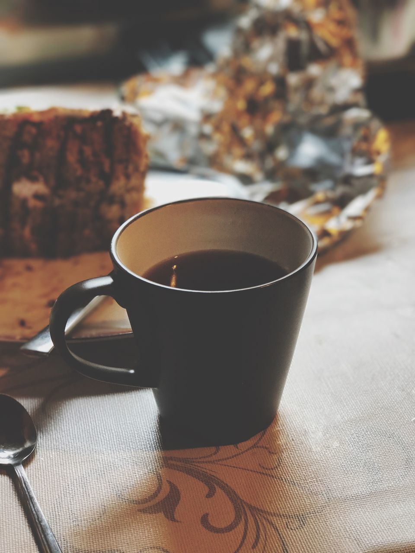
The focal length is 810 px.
Q1. Is the mug handle near (x=60, y=340)'s width under 7 cm? Write 1 for yes and 0 for no.
A1. 1

Q2. Is the black coffee mug near (x=203, y=328)'s width under 5 cm? Write 1 for yes and 0 for no.
A2. 0

